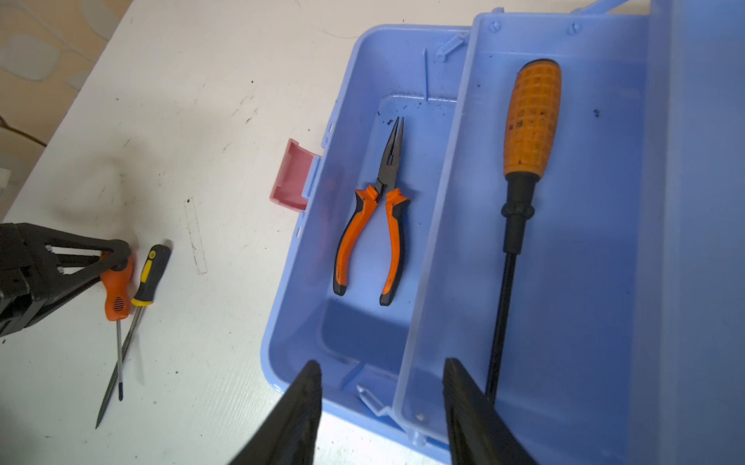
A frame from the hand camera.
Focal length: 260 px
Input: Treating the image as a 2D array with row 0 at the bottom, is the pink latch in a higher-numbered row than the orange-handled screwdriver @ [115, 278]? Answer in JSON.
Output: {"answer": "yes"}
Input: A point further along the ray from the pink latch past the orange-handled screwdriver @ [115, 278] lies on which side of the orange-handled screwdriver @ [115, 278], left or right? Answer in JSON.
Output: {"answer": "left"}
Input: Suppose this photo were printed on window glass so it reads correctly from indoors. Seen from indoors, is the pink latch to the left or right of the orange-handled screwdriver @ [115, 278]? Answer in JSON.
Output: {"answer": "right"}
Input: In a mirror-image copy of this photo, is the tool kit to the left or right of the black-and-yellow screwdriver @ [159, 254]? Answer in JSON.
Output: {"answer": "left"}
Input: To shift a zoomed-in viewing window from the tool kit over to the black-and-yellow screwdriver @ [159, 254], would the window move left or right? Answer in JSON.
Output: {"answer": "left"}
